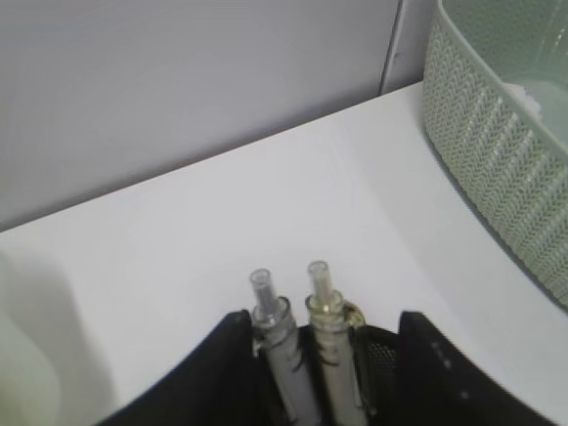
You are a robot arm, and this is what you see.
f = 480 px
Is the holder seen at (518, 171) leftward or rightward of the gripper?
That's right.
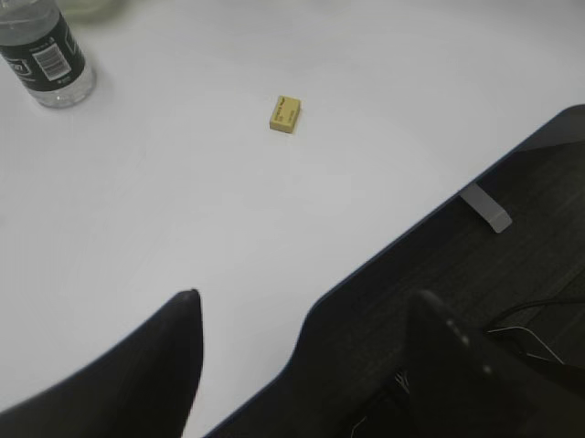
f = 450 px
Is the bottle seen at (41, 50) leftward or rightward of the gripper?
That's left.
